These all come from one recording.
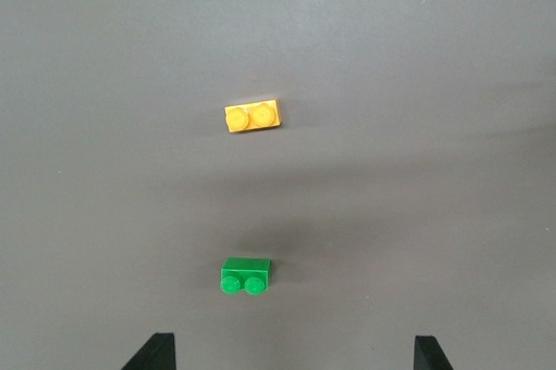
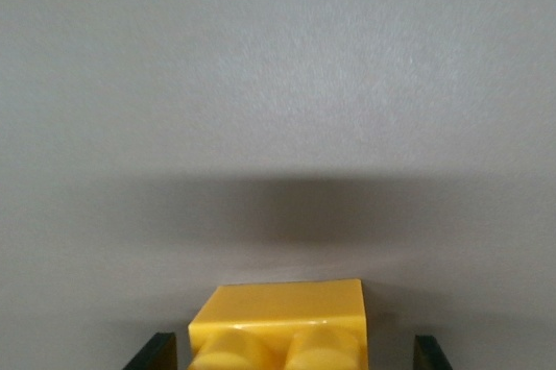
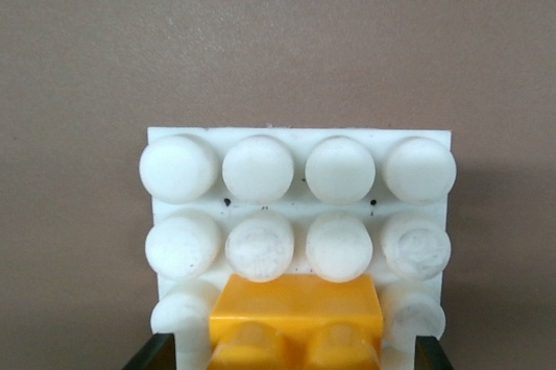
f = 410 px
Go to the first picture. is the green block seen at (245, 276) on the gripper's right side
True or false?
False
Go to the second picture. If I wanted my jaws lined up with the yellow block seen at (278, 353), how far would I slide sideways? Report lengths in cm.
0.5 cm to the left.
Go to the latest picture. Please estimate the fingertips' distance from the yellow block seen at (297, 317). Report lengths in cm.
Roughly 2.7 cm.
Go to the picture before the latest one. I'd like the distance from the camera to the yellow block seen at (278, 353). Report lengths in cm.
Its depth is about 14.1 cm.
